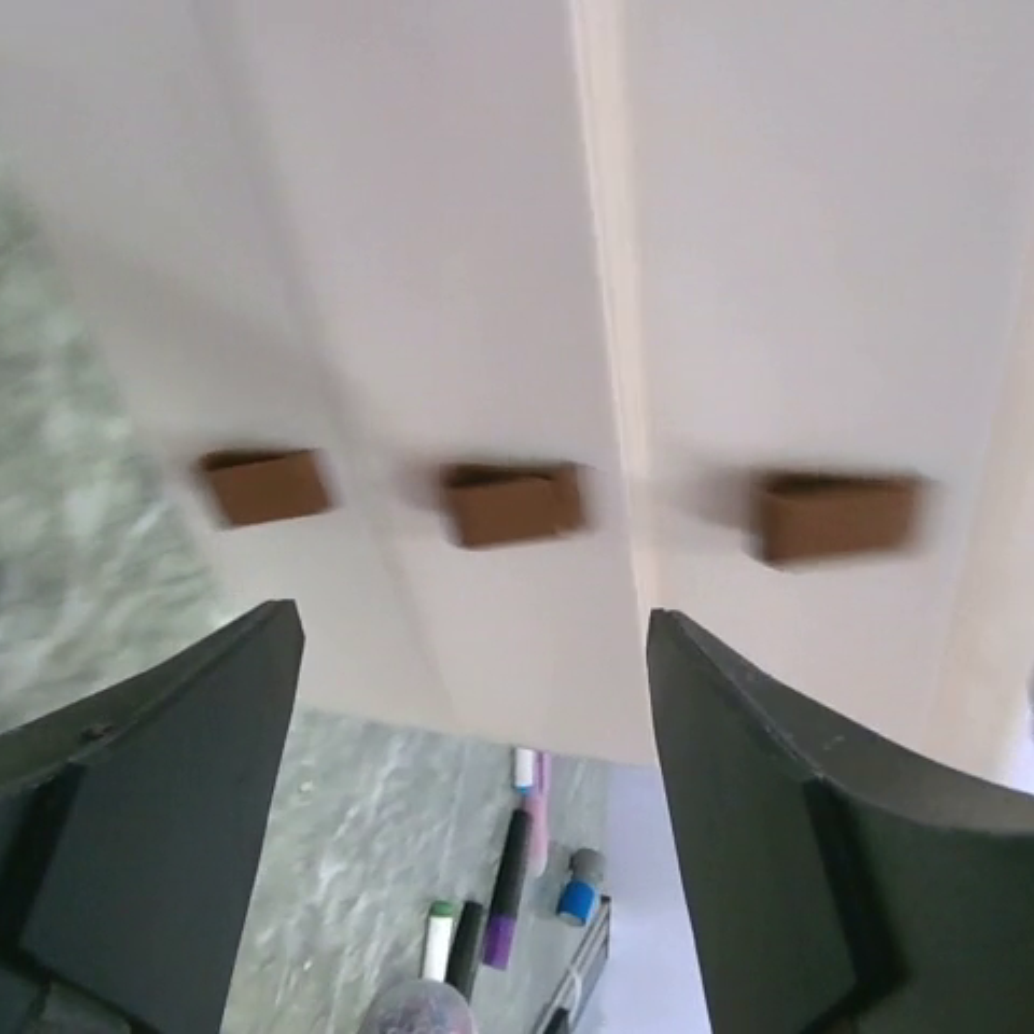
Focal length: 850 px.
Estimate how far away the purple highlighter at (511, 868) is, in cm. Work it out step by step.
Actual size ≈ 10.4 cm
Opposite edges: (492, 965), (524, 811)
Size in the image = √((524 - 492)² + (965 - 811)²) = 157 px
Distance from the camera = focal length × actual size / size in the image = 850 × 10.4 / 157 = 56.3 cm
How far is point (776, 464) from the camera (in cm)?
18.8
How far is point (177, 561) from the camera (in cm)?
27.4
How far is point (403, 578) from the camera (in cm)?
25.5
